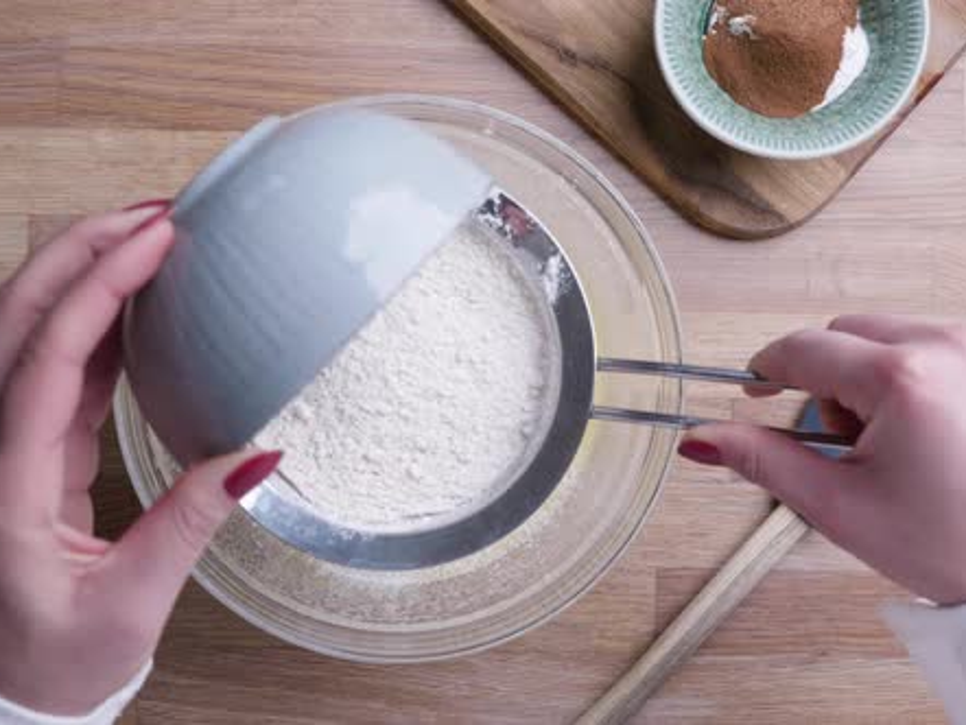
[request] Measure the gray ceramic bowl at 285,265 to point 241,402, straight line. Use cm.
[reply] Close to 5 centimeters.
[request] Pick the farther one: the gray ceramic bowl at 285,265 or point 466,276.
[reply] Point 466,276 is further.
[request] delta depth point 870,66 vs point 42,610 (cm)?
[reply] Point 870,66 is 16 centimeters farther back.
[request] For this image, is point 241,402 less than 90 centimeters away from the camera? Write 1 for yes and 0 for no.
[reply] 1
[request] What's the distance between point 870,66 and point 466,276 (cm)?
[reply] Looks like 21 centimeters.
